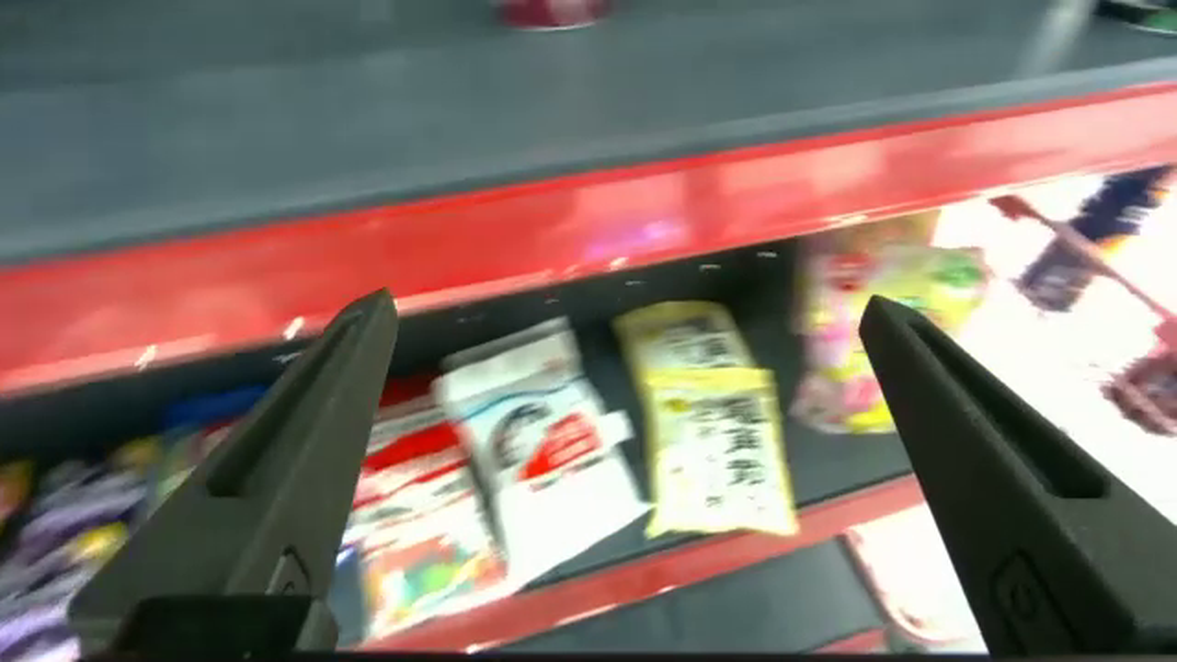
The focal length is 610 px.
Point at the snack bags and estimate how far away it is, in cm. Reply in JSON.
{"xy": [708, 423], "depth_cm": 61.3}
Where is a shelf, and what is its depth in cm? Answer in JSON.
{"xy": [550, 203], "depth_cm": 22.7}
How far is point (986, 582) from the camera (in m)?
0.090
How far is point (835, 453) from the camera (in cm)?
62.1
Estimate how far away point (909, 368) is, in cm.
11.0
